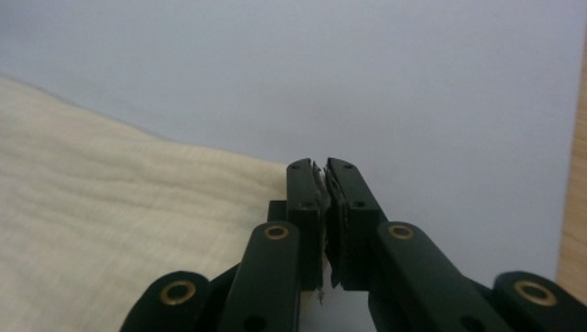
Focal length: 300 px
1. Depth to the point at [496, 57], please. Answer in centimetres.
roughly 17.6 centimetres
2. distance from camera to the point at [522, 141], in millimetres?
roughly 145 millimetres
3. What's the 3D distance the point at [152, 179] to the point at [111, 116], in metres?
roughly 0.054 metres
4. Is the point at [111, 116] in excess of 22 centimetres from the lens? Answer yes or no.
no
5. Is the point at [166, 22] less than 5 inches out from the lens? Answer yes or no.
no
